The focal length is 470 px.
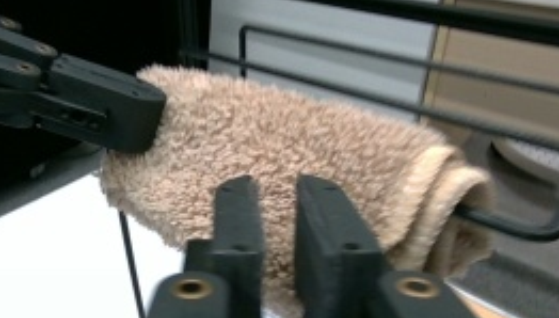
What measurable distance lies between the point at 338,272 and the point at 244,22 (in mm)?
1701

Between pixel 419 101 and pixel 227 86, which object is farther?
pixel 419 101

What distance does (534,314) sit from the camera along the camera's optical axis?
1216 mm

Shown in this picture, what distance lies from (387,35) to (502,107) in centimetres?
37.4

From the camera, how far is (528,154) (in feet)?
5.47

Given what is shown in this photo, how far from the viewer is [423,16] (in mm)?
1008

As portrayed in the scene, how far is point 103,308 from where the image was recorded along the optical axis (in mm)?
418

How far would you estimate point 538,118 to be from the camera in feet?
4.20

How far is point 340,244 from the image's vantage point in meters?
0.08

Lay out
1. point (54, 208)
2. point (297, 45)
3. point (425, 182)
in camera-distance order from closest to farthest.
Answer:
1. point (425, 182)
2. point (54, 208)
3. point (297, 45)

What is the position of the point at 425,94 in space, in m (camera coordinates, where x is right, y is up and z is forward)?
(0.428, 0.188, 1.432)

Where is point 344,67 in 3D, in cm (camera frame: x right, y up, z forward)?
(20.3, 29.2, 152.8)

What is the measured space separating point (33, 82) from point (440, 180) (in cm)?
13.1

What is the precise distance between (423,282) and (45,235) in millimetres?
523

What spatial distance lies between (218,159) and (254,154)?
0.043 ft

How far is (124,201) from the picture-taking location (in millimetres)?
174

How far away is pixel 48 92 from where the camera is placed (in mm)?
152

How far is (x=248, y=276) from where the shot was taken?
0.07 metres

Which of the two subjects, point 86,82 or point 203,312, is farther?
point 86,82

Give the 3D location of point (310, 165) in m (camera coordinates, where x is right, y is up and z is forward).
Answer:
(0.010, -0.002, 0.153)

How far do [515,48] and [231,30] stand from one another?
3.089 feet

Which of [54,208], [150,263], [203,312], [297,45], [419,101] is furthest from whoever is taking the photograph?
[297,45]

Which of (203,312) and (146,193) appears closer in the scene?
(203,312)
